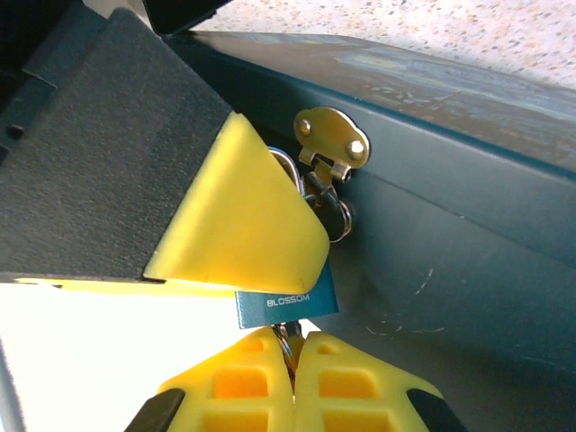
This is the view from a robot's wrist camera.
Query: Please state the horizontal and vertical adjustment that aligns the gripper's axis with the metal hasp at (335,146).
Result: Go 1.0 cm to the right and 4.9 cm up.
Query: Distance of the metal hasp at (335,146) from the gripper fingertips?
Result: Around 5.4 cm, I'd say.
